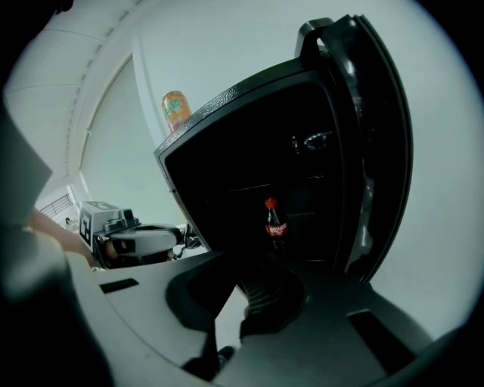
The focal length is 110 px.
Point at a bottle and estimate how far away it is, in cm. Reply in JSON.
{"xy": [276, 226], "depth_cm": 27.9}
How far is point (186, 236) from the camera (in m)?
0.882
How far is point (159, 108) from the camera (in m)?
0.524
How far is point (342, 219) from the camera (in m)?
0.131
